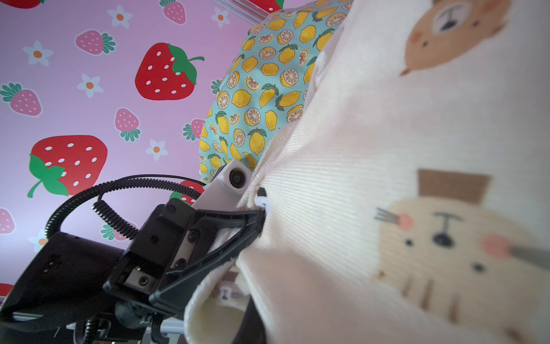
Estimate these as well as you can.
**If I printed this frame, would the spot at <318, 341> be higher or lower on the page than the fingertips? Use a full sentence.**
In the frame, the spot at <318, 341> appears lower than the fingertips.

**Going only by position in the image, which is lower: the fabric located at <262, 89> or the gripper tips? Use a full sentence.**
The gripper tips are lower in the image.

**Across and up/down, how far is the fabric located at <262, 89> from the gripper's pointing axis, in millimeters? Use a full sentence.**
The alignment correction needed for the fabric located at <262, 89> in the gripper's frame is 20 millimeters left and 56 millimeters up.

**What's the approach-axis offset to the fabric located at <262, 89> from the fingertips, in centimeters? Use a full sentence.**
Along where the gripper points, the separation between its tips and the fabric located at <262, 89> is 29.9 centimeters.

